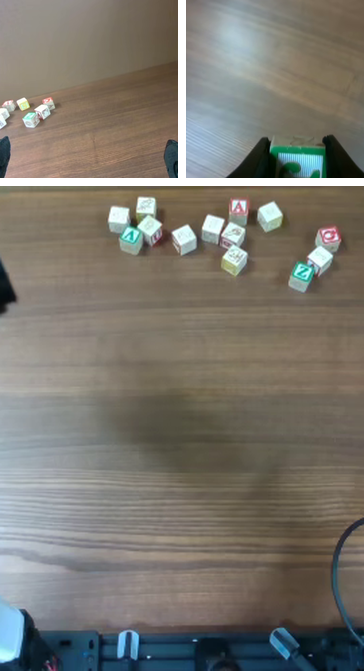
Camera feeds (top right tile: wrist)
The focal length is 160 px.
[request] Work out how far the surface at (x=313, y=52) is from the green-faced cube near (x=297, y=160).
[reply] around 10.7 inches
[request] At what distance from the camera does the surface at (x=323, y=129) appear?
[reply] around 13.0 inches
[request] closer to camera: the green-faced cube near (x=297, y=160) or the surface at (x=357, y=108)?
[reply] the green-faced cube near (x=297, y=160)
[request] The surface at (x=264, y=16) and the surface at (x=357, y=108): distance?
[reply] around 10.6 inches
[request] How far is the surface at (x=323, y=129) away from the surface at (x=314, y=8)?
[reply] around 9.8 inches
[request] distance from the surface at (x=225, y=27) to the surface at (x=242, y=165)?
[reply] around 12.7 inches
